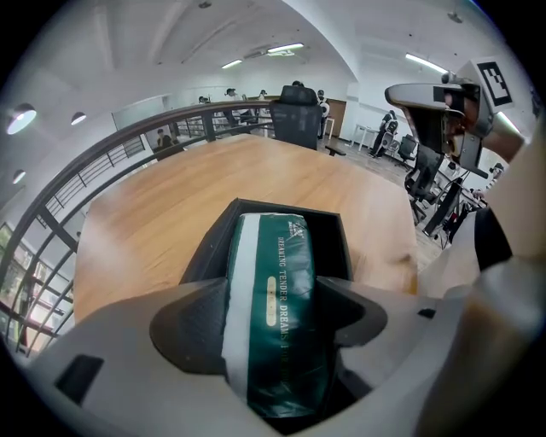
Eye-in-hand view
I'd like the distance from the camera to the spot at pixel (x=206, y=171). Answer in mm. ~406 mm.
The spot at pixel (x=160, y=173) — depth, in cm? ~41.0 cm.
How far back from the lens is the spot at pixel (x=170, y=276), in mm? ~165 mm.
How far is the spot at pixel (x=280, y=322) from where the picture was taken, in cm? ~6.5 cm.
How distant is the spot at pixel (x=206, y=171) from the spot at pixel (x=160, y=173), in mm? ~219 mm.
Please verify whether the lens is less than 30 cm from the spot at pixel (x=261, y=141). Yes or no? No.
